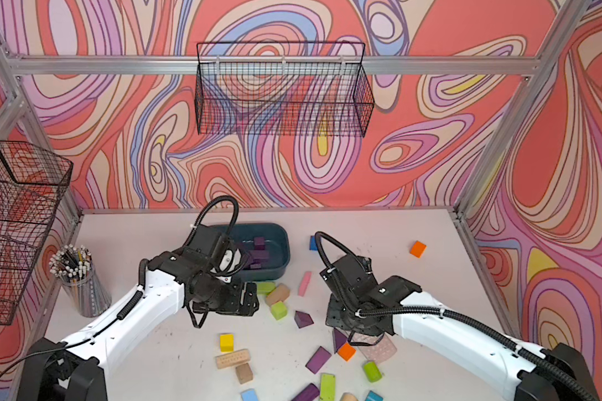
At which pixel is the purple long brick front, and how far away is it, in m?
(310, 391), 0.861 m
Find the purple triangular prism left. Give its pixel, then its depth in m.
(302, 319), 0.965 m
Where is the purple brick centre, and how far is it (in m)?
(321, 357), 0.926 m
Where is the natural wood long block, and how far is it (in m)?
(241, 356), 0.921 m
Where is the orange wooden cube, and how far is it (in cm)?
(417, 249), 111.6 cm
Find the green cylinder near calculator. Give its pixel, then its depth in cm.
(370, 369), 89.2 cm
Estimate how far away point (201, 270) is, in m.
0.625
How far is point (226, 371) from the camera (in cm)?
90.5
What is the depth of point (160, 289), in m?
0.573
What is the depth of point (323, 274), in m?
0.703
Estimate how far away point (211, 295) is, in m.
0.718
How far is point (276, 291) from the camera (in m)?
1.022
